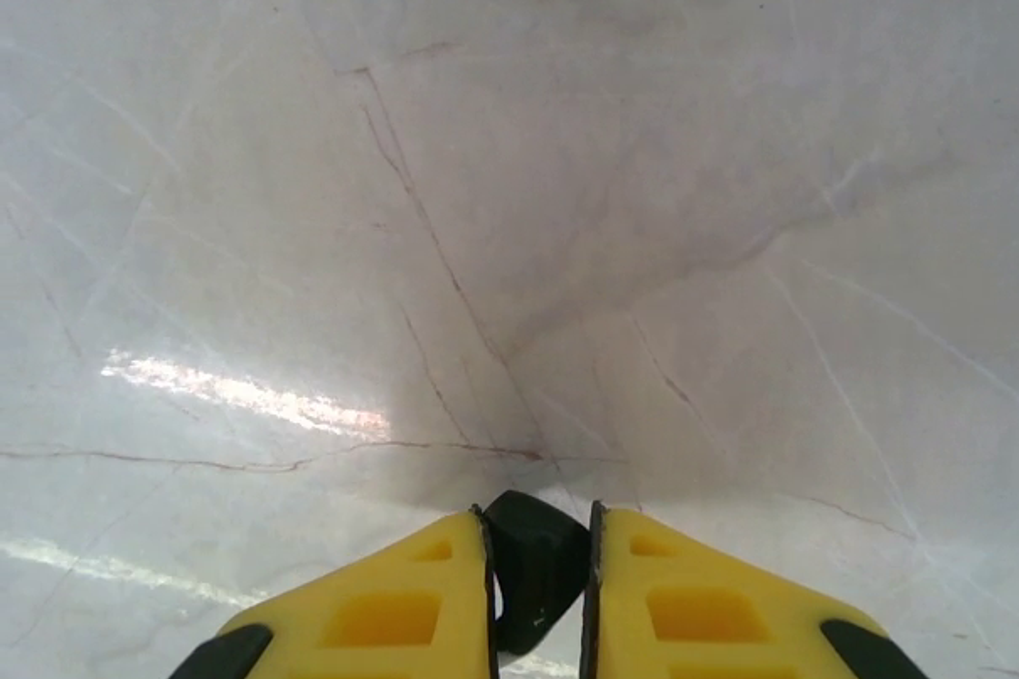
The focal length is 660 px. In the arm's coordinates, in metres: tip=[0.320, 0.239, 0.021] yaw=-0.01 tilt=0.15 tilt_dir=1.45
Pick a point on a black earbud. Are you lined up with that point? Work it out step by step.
Black earbud: at (531, 546)
Spot straight below the gripper: (541, 552)
Offset right in the picture ~ -0.001 m
Offset up in the picture ~ 0.005 m
Picture right, in the arm's axes = (cos(yaw), sin(yaw)) = (cos(-0.01), sin(-0.01)) = (1.000, -0.010)
Picture up, in the arm's axes = (-sin(yaw), cos(yaw)) = (0.010, 1.000)
Move = offset right * picture right + offset up * picture up = -0.001 * (1.000, -0.010) + 0.005 * (0.010, 1.000) = (-0.001, 0.005) m
New position = tip + move = (0.320, 0.239) + (-0.001, 0.005) = (0.319, 0.244) m
Length of the move = sqrt((-0.001)**2 + 0.005**2) = 0.005 m
Lined up (within 0.02 m)? 0.005 < 0.02, so yes
